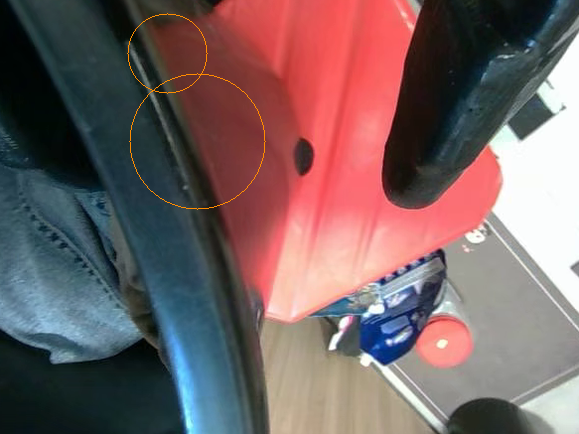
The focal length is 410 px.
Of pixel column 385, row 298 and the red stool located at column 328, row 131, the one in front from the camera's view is the red stool located at column 328, row 131.
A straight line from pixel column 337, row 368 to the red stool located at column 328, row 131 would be 659 mm long.
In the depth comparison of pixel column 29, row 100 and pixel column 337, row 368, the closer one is pixel column 29, row 100.
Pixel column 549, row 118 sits 703 mm from the camera.
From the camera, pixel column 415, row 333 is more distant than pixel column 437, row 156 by 673 mm.
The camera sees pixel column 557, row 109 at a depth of 690 mm.
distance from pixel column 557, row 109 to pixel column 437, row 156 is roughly 777 mm
